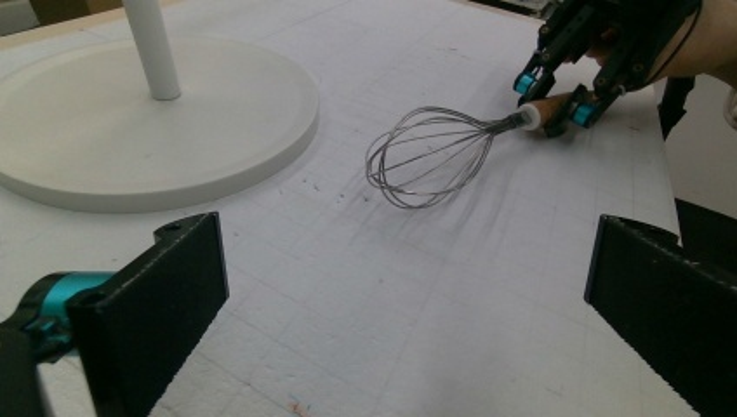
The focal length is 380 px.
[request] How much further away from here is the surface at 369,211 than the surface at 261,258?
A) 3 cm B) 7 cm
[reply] A
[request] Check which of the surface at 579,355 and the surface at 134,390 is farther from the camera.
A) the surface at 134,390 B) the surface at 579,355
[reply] B
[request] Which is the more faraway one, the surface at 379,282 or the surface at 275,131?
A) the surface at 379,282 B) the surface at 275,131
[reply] B
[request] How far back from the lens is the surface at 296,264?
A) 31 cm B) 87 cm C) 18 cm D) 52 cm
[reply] C
